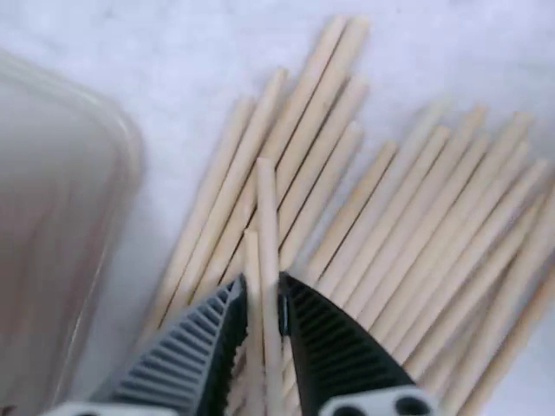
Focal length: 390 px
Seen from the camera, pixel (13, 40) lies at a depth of 11.0 cm.
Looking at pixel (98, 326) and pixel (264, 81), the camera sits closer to pixel (264, 81).
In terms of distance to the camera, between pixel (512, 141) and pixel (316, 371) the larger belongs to pixel (512, 141).
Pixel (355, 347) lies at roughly 9.3 cm from the camera.
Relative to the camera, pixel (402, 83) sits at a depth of 11.0 cm.
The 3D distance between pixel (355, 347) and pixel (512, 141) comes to 7.4 cm.
